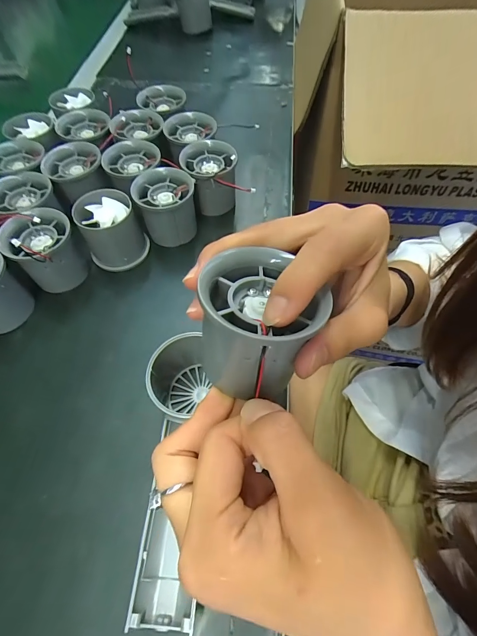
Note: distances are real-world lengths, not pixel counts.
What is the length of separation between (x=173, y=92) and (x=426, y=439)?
0.466 m

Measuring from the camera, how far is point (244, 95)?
49.0 cm

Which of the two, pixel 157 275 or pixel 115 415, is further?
pixel 157 275

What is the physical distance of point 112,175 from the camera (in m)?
0.312

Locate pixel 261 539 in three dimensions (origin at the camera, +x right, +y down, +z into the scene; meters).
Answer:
(0.007, 0.068, 0.098)

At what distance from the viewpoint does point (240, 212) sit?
35.3cm

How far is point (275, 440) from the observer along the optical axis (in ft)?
0.344

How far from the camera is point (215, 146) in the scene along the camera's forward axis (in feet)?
1.086

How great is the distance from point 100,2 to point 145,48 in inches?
14.10

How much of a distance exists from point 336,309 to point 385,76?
312 mm

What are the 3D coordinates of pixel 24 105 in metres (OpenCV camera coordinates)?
(-0.342, -0.337, 0.532)

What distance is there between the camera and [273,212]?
351mm

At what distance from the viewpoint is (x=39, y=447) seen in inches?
9.11

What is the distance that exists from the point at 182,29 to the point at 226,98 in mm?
243

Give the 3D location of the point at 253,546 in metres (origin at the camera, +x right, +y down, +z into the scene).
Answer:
(0.004, 0.069, 0.097)

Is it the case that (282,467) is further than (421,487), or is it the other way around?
(421,487)

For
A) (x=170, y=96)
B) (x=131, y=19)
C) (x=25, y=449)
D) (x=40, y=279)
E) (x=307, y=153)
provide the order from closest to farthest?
(x=25, y=449), (x=40, y=279), (x=170, y=96), (x=307, y=153), (x=131, y=19)

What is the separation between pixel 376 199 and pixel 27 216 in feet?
1.504

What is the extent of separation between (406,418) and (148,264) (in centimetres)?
30.9

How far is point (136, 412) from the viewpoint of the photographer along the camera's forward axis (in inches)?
9.56

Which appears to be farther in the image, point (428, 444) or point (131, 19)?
point (131, 19)

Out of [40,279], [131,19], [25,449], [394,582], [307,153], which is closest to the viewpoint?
[394,582]

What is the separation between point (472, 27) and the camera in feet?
1.054
